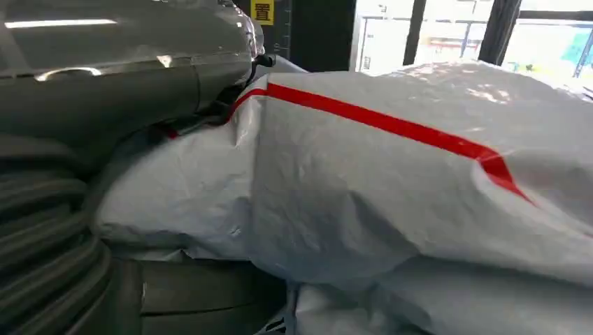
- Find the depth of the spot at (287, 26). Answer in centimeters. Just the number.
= 24
